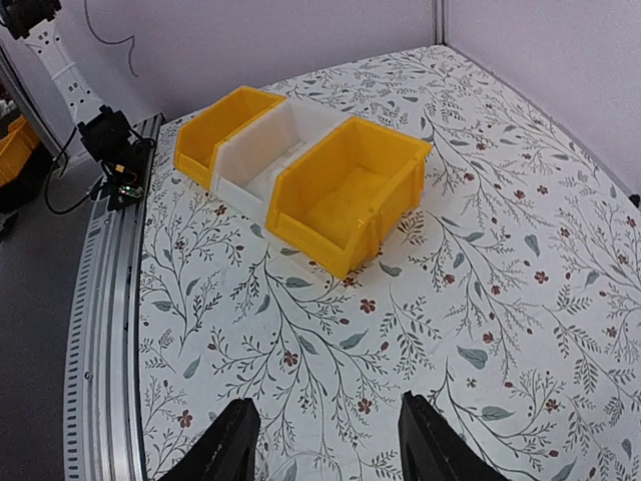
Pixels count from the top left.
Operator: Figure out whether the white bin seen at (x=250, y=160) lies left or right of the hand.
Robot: left
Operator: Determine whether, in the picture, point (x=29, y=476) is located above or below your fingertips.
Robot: below
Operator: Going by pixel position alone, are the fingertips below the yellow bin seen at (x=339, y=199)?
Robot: yes
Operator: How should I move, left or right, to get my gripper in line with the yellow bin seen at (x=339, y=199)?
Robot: right
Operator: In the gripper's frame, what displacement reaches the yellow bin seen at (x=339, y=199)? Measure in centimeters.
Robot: right by 2.3 centimeters, then down by 5.6 centimeters, then forward by 35.9 centimeters
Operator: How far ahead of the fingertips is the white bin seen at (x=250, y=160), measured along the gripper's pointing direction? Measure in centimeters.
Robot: ~42.0 centimeters
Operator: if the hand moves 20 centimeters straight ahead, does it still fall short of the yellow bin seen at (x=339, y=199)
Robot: yes
